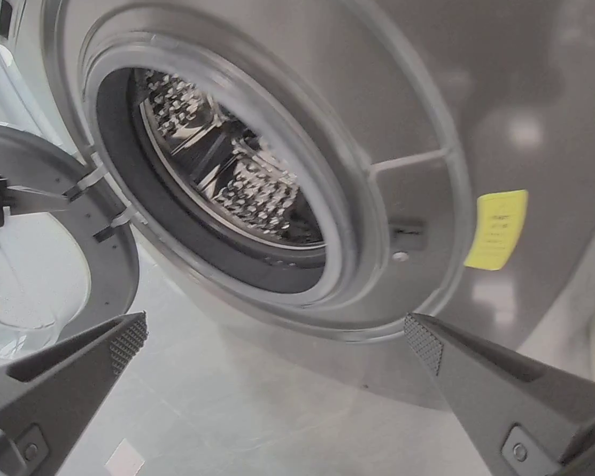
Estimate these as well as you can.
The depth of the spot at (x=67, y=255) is 13.6 inches.
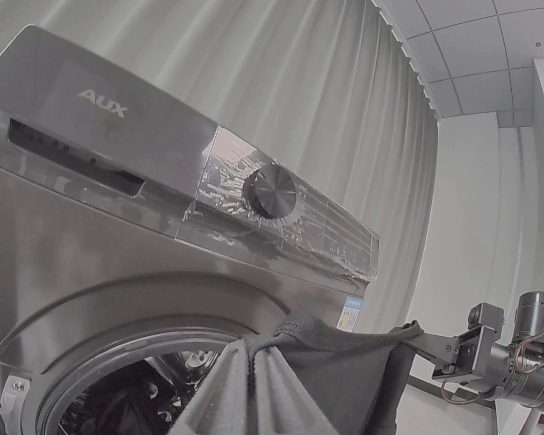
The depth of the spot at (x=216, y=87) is 29.3 inches.
